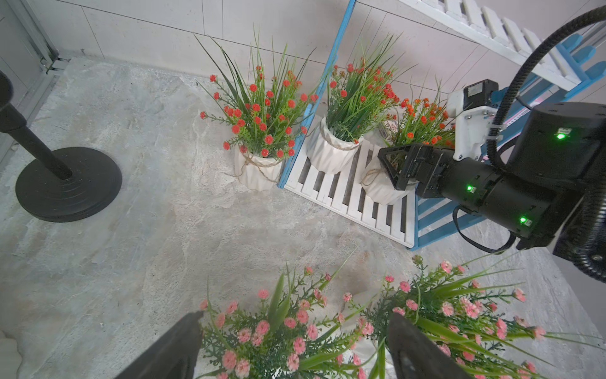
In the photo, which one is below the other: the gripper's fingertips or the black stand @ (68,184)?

the gripper's fingertips

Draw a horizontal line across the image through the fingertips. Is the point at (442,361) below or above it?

below

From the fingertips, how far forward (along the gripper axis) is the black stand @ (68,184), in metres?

0.209

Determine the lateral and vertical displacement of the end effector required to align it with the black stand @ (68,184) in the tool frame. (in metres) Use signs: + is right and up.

(-0.319, -0.032)

